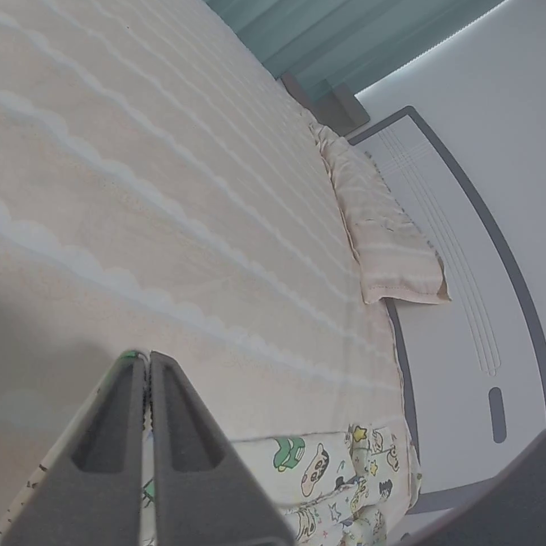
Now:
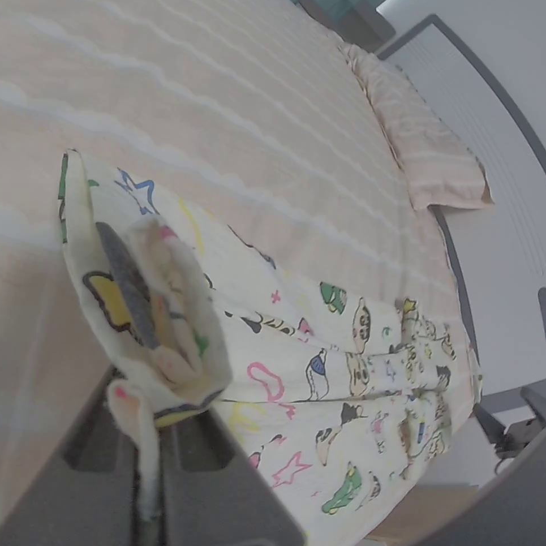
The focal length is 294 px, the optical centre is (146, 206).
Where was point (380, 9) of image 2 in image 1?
[359, 96]
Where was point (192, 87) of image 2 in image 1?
[102, 149]
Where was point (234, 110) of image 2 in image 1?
[155, 183]
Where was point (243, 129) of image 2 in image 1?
[159, 208]
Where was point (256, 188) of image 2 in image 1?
[154, 289]
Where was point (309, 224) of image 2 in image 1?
[224, 336]
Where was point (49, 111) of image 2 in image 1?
out of view
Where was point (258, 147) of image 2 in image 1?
[175, 234]
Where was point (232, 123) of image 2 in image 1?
[146, 200]
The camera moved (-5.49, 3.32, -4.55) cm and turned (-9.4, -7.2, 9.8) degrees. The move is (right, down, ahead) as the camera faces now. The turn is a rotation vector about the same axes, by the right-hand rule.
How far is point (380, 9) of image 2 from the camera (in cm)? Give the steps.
In image 1: (359, 96)
Lens distortion: too large to triangulate
Depth ≈ 111.0 cm
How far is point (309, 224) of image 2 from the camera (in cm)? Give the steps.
In image 1: (224, 336)
Lens distortion: too large to triangulate
Depth ≈ 25.2 cm
